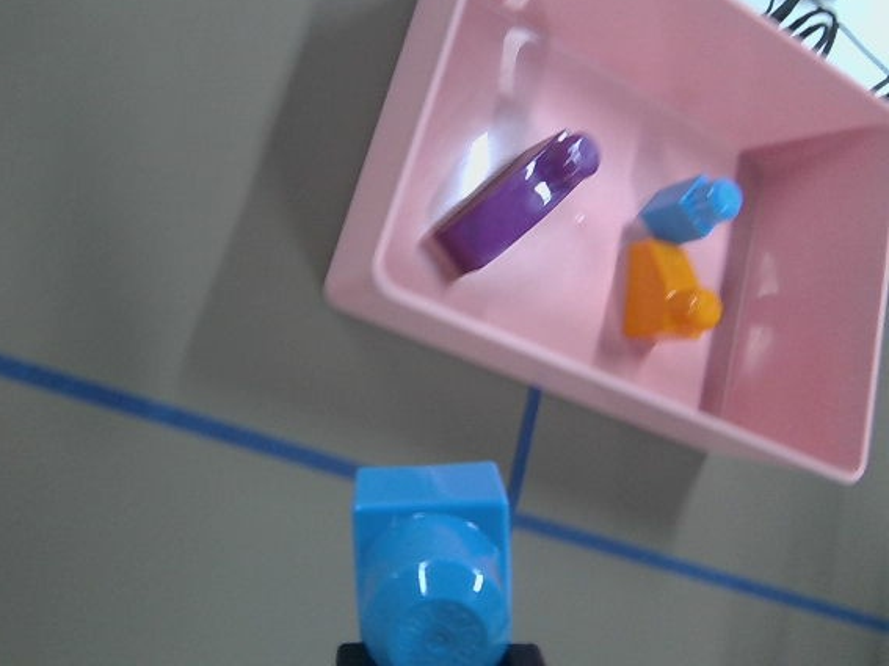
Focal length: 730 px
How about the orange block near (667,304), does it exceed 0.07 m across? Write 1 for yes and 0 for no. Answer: 0
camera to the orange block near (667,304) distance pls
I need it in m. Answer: Approximately 0.46 m.
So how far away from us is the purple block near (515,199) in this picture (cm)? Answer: Approximately 42 cm.
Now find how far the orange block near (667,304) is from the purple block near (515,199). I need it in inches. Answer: Approximately 5 in.
